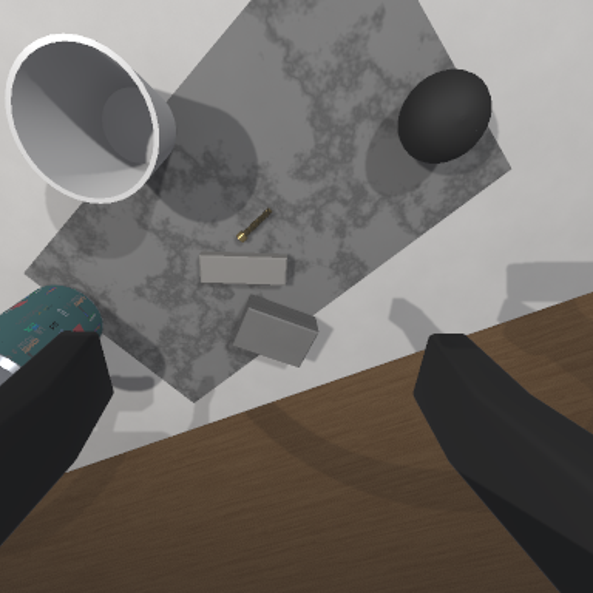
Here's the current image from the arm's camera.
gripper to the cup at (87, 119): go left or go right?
Left.
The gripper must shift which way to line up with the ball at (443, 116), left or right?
Right.
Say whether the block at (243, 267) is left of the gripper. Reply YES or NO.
YES.
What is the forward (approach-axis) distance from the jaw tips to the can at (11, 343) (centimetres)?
13.4 centimetres.
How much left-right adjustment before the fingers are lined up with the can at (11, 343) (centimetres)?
Left: 18.2 centimetres.
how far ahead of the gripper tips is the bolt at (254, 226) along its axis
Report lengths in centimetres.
21.8 centimetres.
